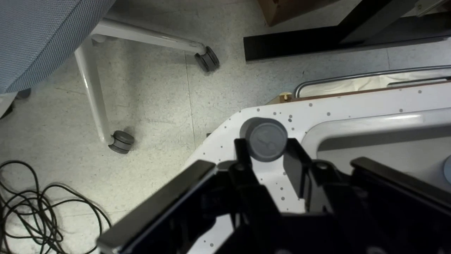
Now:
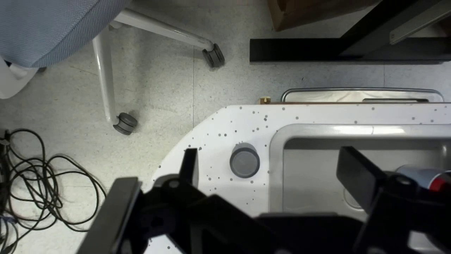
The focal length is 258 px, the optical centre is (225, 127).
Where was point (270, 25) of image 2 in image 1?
[262, 21]
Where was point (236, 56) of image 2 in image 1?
[231, 57]
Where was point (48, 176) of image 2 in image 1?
[45, 208]
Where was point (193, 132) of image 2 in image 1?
[205, 144]
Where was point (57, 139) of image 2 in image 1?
[50, 167]
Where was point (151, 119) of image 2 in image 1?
[148, 133]
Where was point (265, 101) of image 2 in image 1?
[285, 99]
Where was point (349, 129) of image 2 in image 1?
[395, 120]
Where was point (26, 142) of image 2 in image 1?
[17, 174]
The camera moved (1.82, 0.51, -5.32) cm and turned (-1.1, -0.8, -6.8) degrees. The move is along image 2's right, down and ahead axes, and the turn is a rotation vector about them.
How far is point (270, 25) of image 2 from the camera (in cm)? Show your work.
In image 1: (262, 21)
Lens distortion: small
Corrected for the turn = (262, 21) rotated by (1.1, 0.8, 6.8) degrees = (279, 20)
Disparity in x = 279 - 270 = 9 px, too small to triangulate
Depth by eye ≈ 84.1 cm
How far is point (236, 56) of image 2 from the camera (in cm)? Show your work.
In image 1: (231, 57)
Lens distortion: small
Corrected for the turn = (231, 57) rotated by (1.1, 0.8, 6.8) degrees = (243, 53)
Disparity in x = 243 - 236 = 7 px, too small to triangulate
Depth by eye ≈ 85.2 cm
